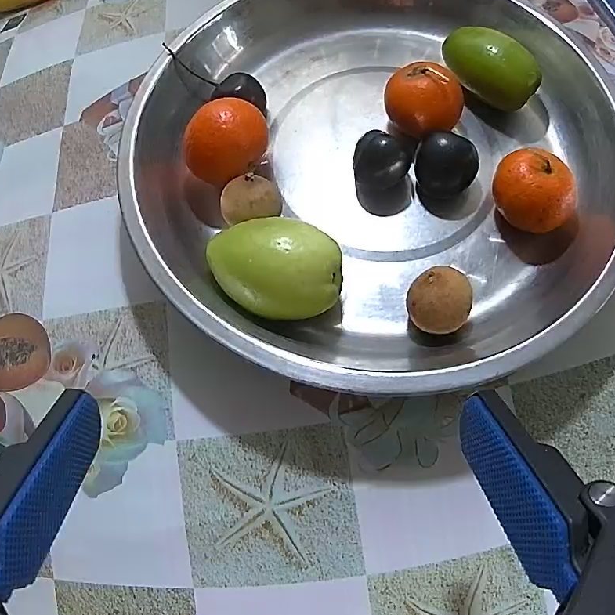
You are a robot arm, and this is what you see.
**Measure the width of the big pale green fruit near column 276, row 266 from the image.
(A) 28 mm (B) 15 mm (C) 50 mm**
(C) 50 mm

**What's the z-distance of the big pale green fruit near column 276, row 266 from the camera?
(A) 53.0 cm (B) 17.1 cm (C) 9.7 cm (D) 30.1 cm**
(B) 17.1 cm

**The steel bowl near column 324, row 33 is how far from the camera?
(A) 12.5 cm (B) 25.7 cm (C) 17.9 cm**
(B) 25.7 cm

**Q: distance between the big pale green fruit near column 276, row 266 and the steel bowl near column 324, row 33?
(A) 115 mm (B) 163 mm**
(B) 163 mm

